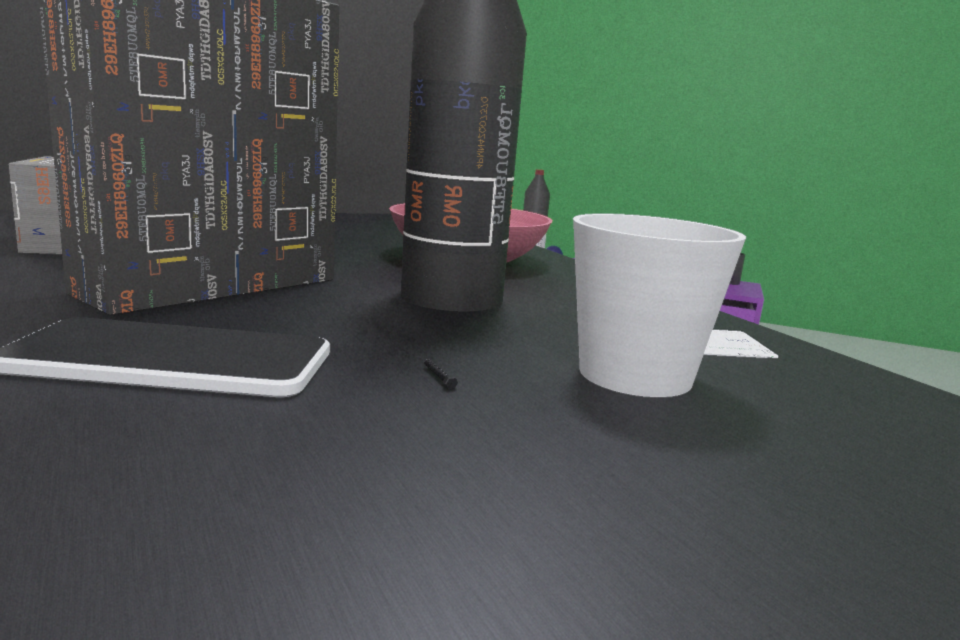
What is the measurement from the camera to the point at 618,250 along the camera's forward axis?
326 mm

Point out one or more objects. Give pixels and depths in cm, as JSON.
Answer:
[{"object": "cup", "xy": [648, 298], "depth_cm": 32.8}, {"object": "phone", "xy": [167, 356], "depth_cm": 32.9}]

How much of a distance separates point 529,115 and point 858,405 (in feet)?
11.88

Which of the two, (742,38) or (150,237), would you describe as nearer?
(150,237)

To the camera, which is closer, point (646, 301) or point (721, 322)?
point (646, 301)

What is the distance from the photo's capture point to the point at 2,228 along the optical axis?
62.8 centimetres

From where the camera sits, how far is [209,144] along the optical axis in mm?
431

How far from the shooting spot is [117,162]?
391mm

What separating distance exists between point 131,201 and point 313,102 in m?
0.14

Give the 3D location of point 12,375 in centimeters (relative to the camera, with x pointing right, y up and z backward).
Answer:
(-21.2, -2.5, -31.3)

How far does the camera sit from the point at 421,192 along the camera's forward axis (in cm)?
46.4

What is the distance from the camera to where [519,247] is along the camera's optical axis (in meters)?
0.61

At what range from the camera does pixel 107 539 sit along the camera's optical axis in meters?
0.20

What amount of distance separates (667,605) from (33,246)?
0.55 meters

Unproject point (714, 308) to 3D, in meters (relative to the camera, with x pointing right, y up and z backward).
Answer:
(0.116, 0.006, -0.341)

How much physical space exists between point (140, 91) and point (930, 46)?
12.163 ft

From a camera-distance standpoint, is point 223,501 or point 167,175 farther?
point 167,175

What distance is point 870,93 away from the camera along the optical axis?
127.99 inches
